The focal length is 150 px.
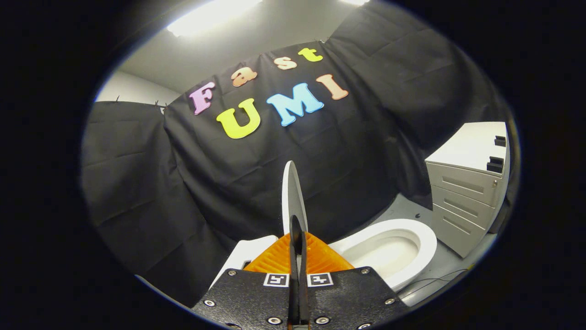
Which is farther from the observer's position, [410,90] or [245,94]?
[245,94]

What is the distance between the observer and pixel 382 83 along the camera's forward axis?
841mm

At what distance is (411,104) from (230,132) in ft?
4.409

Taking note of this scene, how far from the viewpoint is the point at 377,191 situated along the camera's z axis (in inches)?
42.50

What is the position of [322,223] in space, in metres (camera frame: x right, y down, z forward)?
(0.175, 0.438, 1.026)

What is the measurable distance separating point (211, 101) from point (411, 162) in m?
1.743

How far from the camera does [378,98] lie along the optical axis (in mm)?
944

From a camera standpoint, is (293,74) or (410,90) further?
(293,74)

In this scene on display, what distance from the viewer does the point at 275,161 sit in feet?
3.294

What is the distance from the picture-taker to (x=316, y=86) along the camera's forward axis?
1040 millimetres

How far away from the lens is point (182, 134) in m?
0.942

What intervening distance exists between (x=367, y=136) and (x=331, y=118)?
0.334 m

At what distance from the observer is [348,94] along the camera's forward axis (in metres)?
1.059

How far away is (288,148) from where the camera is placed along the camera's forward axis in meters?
1.016

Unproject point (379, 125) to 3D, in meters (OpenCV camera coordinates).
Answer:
(0.656, -0.422, 1.035)

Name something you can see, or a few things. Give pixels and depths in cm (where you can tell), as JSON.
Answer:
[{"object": "open toilet bowl", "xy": [389, 250], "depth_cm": 38.9}, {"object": "toilet lid", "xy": [293, 197]}, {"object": "drawer cabinet", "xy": [462, 201]}]

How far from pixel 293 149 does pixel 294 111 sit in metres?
0.338
